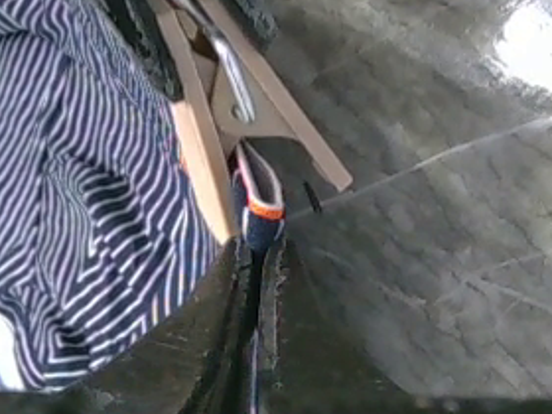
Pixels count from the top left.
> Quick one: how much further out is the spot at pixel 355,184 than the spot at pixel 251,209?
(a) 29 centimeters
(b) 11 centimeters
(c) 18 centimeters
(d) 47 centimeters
b
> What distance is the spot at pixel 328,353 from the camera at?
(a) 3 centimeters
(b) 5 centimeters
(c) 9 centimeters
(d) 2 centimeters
c
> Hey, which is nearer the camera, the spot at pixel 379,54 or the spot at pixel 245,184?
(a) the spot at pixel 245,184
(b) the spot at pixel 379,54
a
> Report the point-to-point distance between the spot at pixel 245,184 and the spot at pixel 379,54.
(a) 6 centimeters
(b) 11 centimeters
b
